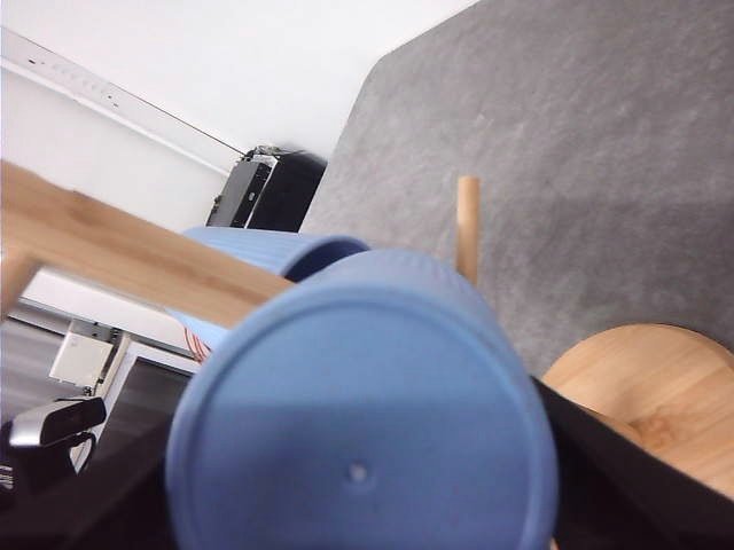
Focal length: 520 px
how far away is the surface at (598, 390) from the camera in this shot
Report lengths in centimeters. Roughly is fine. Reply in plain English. The surface at (598, 390) sits 31 centimeters from the camera.
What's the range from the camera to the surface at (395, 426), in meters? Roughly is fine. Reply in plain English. In camera coordinates, the surface at (395, 426) has a depth of 0.08 meters.
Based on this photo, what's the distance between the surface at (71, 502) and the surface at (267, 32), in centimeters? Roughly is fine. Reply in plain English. Measured point to point, the surface at (71, 502) and the surface at (267, 32) are 98 centimeters apart.
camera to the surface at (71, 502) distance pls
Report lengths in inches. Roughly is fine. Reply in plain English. The surface at (71, 502) sits 3 inches from the camera.
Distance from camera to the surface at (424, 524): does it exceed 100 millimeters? nope
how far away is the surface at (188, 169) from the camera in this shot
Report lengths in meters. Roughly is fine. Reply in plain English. The surface at (188, 169) has a depth from the camera of 1.96 meters.
